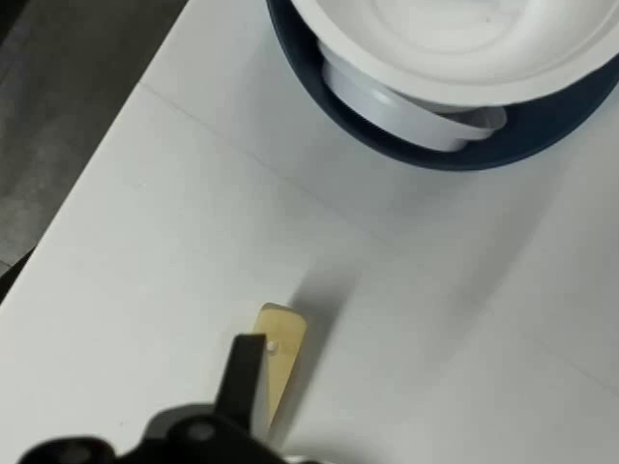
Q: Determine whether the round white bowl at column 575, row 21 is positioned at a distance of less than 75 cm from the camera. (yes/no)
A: yes
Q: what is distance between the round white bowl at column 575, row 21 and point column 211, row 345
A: approximately 23.5 cm
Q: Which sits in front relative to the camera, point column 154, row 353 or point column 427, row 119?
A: point column 427, row 119
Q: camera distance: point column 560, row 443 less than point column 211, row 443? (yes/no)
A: no
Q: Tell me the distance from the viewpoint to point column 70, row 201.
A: approximately 35.2 cm
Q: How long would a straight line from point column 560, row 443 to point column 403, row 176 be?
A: approximately 19.4 cm
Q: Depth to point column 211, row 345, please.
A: approximately 37.6 cm
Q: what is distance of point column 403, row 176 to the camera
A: approximately 37.8 cm
